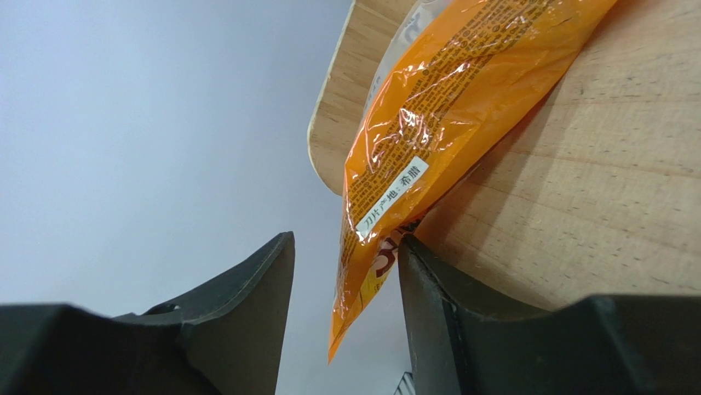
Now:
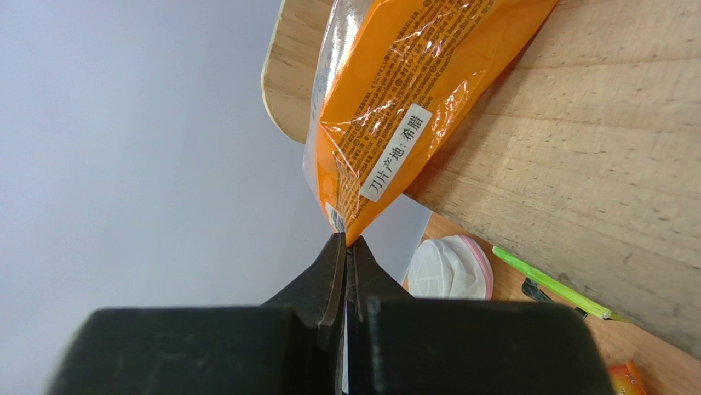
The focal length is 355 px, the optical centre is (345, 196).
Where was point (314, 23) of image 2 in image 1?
[361, 80]
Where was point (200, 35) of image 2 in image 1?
[258, 75]
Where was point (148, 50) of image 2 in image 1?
[211, 88]
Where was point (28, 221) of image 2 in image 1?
[96, 240]
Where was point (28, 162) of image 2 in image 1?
[101, 187]
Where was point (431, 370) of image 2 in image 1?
on the gripper
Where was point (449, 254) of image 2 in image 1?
hidden
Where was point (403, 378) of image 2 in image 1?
on the gripper
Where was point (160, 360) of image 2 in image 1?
on the gripper
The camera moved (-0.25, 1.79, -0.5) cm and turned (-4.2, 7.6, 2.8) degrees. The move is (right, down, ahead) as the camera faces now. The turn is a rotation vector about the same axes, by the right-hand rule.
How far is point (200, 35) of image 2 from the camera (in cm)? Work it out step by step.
Match in image 1: (258, 75)
Lens distortion: small
Without the rotation = (258, 75) rotated by (4.2, -7.6, -2.8) degrees = (196, 45)
Shift in y = 45 − 35 = 10 px
Pixels from centre = 45 − 196 = -151 px
Depth = (focal length × move down − pixels from centre × move ahead) ÷ shift = (355 × 1.79 − (-151) × (-0.5)) ÷ 10 = (635.45 − 75.5) ÷ 10 = 559.95 ÷ 10 = 56.0 cm
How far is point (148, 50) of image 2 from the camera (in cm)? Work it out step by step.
Match in image 1: (211, 88)
Lens distortion: small
Without the rotation = (211, 88) rotated by (4.2, -7.6, -2.8) degrees = (143, 59)
Shift in y = 59 − 50 = 9 px, too small to triangulate
Estimated depth ≈ 55.5 cm
